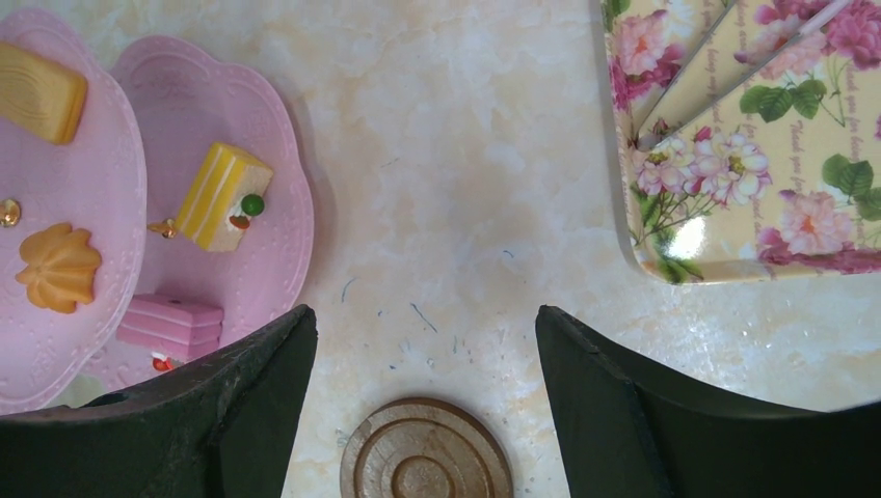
After a horizontal flip of the picture, would the yellow snack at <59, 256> sit further to the right or left than the yellow cake block at <234, 175>?
A. right B. left
A. right
Should I advise someone starting from the yellow snack to search to the left in the image for the yellow cake block at <234, 175>?
A. no B. yes
A. no
